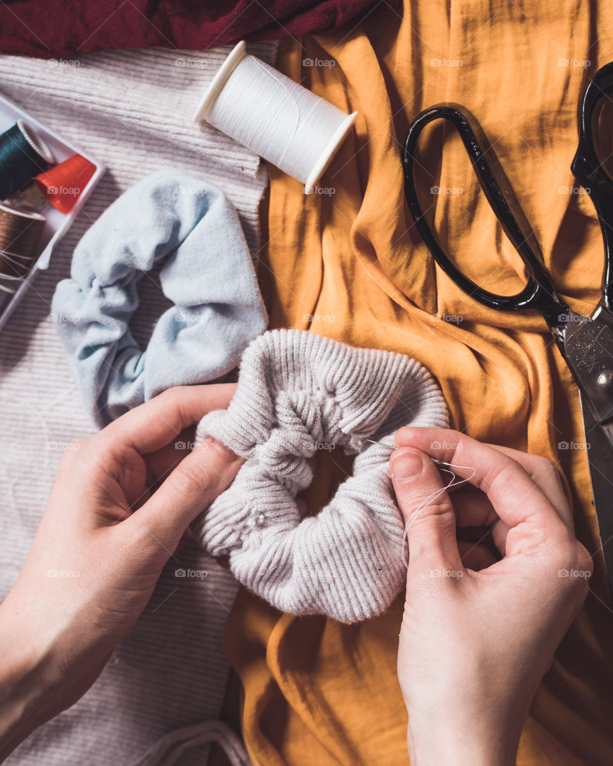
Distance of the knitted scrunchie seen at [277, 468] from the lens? 28.8 cm.
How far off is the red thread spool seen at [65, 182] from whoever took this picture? 33.0 cm.
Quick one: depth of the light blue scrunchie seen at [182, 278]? 31.5 cm.
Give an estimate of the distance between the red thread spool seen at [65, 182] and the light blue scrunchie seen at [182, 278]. 7.4 cm.
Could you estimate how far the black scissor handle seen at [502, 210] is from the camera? 29.8 cm.
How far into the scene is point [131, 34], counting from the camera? 31.4 cm.
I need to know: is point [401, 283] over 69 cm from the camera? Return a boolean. False
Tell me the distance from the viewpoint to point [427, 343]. 31.4 cm.
